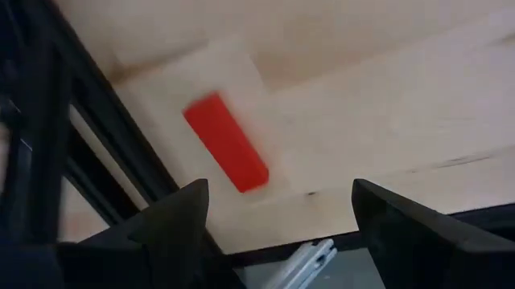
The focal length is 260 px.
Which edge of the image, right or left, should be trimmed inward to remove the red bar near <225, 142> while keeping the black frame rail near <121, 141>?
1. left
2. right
2.
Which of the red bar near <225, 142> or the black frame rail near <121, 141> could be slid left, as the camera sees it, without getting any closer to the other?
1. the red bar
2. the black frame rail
2.
